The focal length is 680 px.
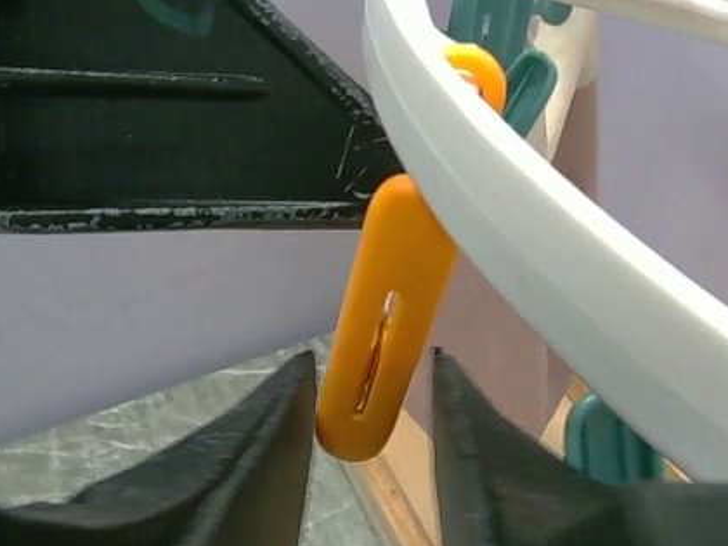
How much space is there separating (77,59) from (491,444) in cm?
9.0

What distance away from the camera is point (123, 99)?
0.12 meters

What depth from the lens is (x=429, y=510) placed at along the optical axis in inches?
21.42

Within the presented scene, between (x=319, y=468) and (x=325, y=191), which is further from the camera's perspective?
(x=319, y=468)

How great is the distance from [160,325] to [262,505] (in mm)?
561

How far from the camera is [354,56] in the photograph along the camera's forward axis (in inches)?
21.86

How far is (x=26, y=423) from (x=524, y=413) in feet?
1.53

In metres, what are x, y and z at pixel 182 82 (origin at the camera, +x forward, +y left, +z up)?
(0.117, 0.030, 0.032)

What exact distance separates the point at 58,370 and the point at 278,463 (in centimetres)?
56.4

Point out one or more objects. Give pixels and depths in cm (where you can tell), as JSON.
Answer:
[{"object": "orange clip", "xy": [385, 309], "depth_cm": 11.3}, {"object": "hanger", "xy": [520, 221]}]

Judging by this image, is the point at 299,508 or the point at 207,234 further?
the point at 207,234

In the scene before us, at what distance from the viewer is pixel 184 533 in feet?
0.20

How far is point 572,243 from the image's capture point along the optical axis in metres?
0.07

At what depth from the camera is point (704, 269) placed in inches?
22.53

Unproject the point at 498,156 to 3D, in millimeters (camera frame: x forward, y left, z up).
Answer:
(81, -16, 14)

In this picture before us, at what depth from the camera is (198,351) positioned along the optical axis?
660 millimetres

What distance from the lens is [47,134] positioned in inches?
4.59
